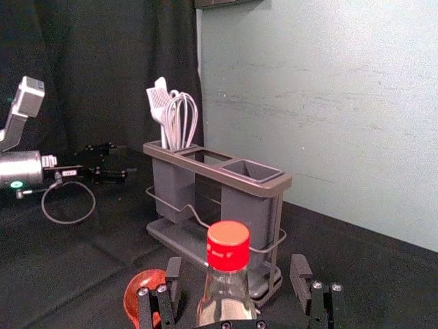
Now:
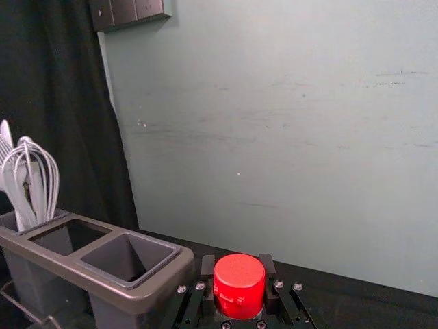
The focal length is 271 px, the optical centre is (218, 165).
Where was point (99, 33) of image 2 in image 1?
[198, 10]
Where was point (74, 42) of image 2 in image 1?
[177, 16]
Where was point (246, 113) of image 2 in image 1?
[321, 94]
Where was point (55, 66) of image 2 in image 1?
[159, 37]
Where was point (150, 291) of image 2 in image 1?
[271, 186]
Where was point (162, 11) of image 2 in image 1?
out of view
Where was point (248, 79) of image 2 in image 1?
[328, 62]
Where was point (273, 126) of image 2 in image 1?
[344, 108]
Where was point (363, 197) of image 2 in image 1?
[420, 184]
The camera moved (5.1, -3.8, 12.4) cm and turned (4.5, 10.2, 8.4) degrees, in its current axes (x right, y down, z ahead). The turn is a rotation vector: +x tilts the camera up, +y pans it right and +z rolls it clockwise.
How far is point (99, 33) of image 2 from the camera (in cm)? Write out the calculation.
Match in image 1: (198, 10)
Lens distortion: small
Without the rotation = (198, 10) rotated by (-4.5, -10.2, -8.4) degrees = (129, 40)
Parallax in x = 129 − 99 = 30 px
Pixels from centre = 129 − 218 = -89 px
Depth = (focal length × move right − pixels from centre × move ahead) / parallax = (271 × 5.1 − (-89) × 12.4) / 30 = (1382.1 − (-1103.6)) / 30 = 2485.7 / 30 = 82.9 cm
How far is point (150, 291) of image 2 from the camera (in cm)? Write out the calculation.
Match in image 1: (271, 186)
Lens distortion: small
Without the rotation = (271, 186) rotated by (-4.5, -10.2, -8.4) degrees = (226, 203)
Parallax in y = 203 − 291 = -88 px
Pixels from centre = 203 − 165 = 38 px
Depth = (focal length × move down − pixels from centre × move ahead) / parallax = (271 × (-3.8) − 38 × 12.4) / (-88) = (-1029.8 − 471.2) / (-88) = -1501 / (-88) = 17.1 cm
